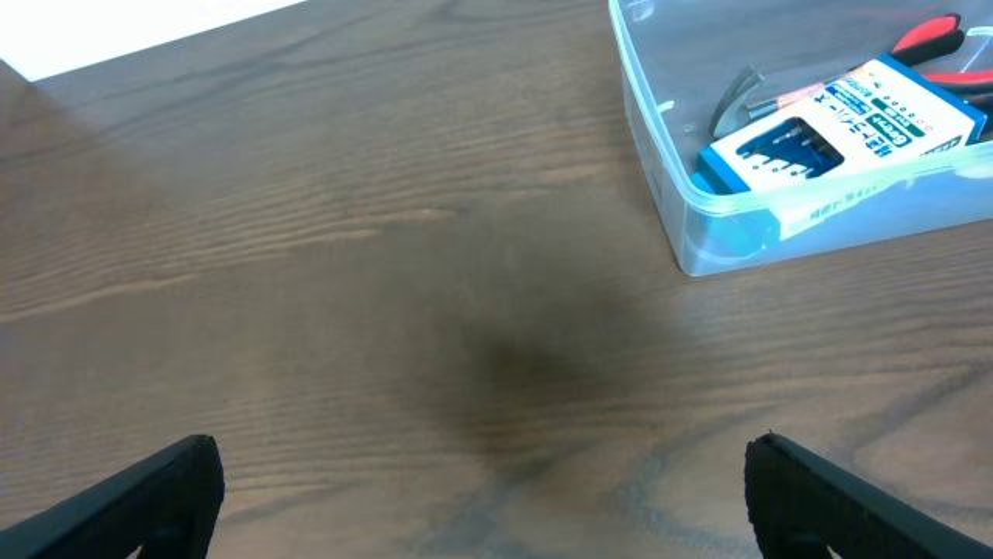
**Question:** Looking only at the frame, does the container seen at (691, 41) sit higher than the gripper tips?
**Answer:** Yes.

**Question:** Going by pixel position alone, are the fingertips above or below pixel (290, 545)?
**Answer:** Above.

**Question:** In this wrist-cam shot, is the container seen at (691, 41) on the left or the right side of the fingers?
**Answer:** Right.

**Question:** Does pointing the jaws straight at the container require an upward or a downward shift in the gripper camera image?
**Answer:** Up.

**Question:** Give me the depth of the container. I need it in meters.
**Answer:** 0.415 meters.

